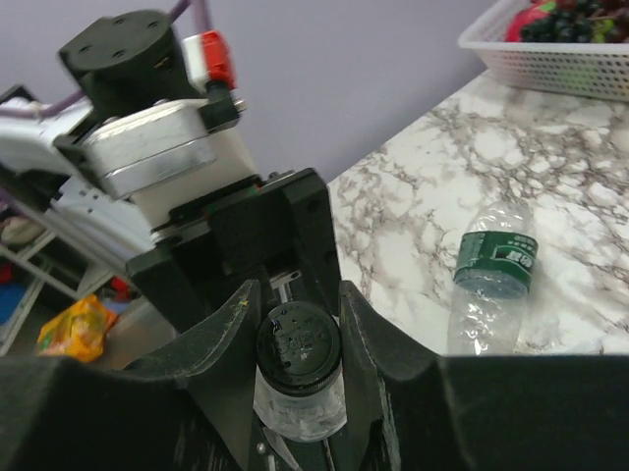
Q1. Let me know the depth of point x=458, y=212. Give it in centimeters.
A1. 52.3 centimetres

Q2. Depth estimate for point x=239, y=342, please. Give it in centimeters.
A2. 8.6 centimetres

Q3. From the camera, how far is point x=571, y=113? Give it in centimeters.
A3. 52.1 centimetres

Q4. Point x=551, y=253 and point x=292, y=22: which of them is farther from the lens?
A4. point x=292, y=22

